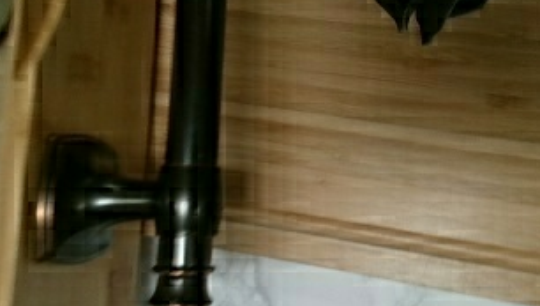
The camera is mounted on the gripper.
point (297, 110) depth - 12 inches
camera-to-handle at (193, 52) distance - 9 inches
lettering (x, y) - Can't see any lettering
